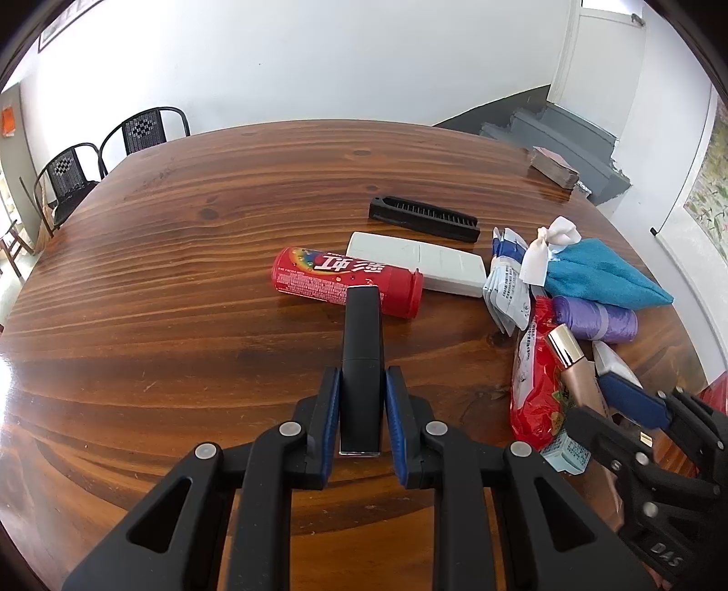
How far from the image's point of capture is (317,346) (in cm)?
16.1

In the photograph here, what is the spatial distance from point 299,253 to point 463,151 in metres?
0.417

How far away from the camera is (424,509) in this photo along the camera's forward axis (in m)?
0.106

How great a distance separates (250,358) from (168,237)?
16.3cm

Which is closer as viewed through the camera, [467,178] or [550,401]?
[550,401]

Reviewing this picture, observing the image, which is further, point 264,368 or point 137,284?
point 137,284

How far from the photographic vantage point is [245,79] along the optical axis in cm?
113.1

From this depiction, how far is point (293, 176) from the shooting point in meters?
0.294

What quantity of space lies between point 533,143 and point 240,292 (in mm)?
1861

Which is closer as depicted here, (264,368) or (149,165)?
(264,368)

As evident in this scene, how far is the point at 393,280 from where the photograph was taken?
15.9 centimetres

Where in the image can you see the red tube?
(348, 282)

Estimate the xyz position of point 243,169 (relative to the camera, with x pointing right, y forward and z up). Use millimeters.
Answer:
(-147, 305, 172)

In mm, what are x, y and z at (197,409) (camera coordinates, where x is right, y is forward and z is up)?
(-88, 127, -58)

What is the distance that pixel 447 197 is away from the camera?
292 millimetres

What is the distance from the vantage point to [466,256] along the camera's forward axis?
0.197 m

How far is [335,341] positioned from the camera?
6.45 inches

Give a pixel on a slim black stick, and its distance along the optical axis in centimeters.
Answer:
(361, 364), 11.7 centimeters

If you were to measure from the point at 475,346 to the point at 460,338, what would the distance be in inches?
0.46
